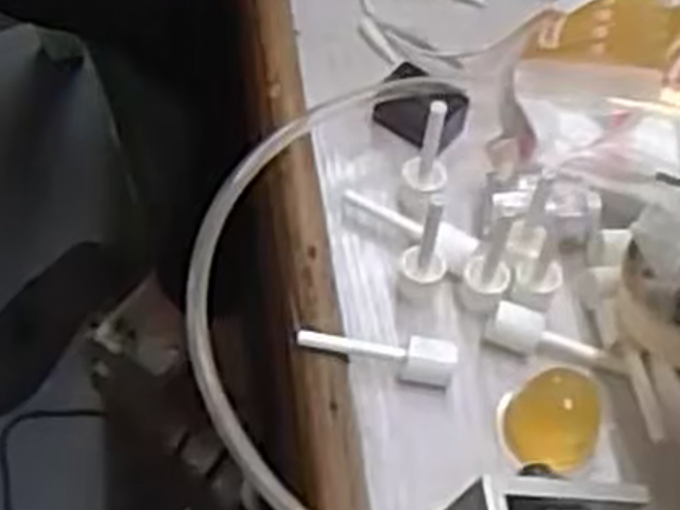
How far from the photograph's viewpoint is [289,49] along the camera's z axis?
0.601m

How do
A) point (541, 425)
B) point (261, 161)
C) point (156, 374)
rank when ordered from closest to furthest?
point (541, 425), point (261, 161), point (156, 374)

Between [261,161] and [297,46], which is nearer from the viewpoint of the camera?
[261,161]

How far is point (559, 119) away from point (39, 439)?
0.845 m

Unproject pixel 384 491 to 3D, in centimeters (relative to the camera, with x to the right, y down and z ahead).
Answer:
(1.7, 9.2, 46.7)

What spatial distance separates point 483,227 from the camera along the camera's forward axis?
54.8 centimetres

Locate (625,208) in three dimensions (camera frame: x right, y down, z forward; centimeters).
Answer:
(12.5, -2.0, 53.4)

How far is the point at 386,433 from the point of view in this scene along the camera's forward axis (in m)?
0.486

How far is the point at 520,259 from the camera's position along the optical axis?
51.9 cm

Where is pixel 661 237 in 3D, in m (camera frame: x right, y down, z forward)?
(0.129, -0.007, 0.491)

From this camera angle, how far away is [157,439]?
48.39 inches

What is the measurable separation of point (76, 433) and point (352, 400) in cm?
82.4

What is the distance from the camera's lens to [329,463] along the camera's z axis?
473mm

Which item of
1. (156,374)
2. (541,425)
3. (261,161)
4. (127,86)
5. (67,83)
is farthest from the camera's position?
(67,83)

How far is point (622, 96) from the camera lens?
0.570 meters

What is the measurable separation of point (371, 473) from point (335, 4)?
263 mm

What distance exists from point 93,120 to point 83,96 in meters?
0.035

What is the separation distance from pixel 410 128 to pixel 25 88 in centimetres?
113.6

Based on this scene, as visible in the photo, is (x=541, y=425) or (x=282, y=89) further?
(x=282, y=89)

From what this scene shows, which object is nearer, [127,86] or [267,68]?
[267,68]

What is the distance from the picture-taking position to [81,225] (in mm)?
1573

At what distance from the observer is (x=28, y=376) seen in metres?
1.273

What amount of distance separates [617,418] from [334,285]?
5.13 inches
